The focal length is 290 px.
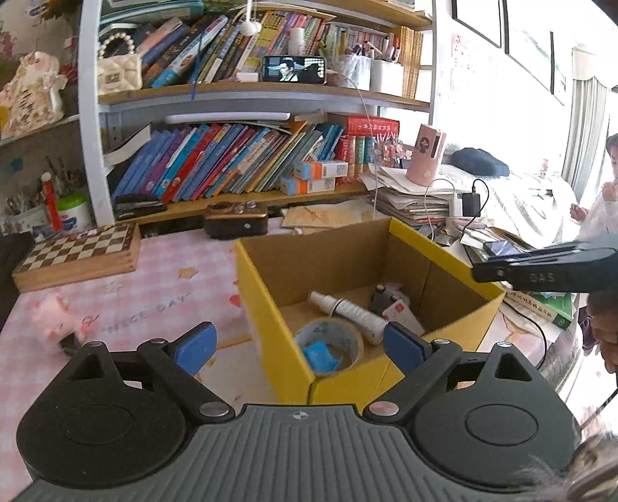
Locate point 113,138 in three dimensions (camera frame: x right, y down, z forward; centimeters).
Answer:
(-54.4, -35.0, 67.1)

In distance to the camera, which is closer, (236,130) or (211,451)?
(211,451)

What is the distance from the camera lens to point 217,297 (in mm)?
431

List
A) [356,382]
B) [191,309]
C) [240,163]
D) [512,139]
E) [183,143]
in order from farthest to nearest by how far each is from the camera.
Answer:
[512,139], [240,163], [183,143], [191,309], [356,382]

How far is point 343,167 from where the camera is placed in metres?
0.78

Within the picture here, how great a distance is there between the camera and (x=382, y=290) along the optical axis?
1.260 ft

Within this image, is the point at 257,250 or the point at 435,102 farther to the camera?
the point at 435,102

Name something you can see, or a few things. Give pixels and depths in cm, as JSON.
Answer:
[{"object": "blue scrap", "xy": [320, 356], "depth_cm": 30.2}, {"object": "pink pig toy", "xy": [54, 317], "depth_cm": 24.2}, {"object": "yellow-rimmed cardboard box", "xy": [437, 247], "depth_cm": 34.3}, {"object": "small grey-and-red carton", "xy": [400, 311], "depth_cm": 34.7}, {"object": "white spray bottle", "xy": [350, 309], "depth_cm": 36.5}, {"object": "chessboard box", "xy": [81, 257], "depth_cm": 42.3}]

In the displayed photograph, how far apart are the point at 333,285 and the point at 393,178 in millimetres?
442

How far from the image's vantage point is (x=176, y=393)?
64 mm

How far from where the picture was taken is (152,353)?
83 mm

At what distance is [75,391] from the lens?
54mm

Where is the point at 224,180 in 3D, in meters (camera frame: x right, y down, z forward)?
(-0.190, -0.197, 0.713)

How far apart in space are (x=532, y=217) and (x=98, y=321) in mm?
2028

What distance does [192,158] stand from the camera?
646 mm

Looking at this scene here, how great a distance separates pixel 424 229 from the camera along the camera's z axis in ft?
2.12

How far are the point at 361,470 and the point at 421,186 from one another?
2.551 ft

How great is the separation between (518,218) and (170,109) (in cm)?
170.3
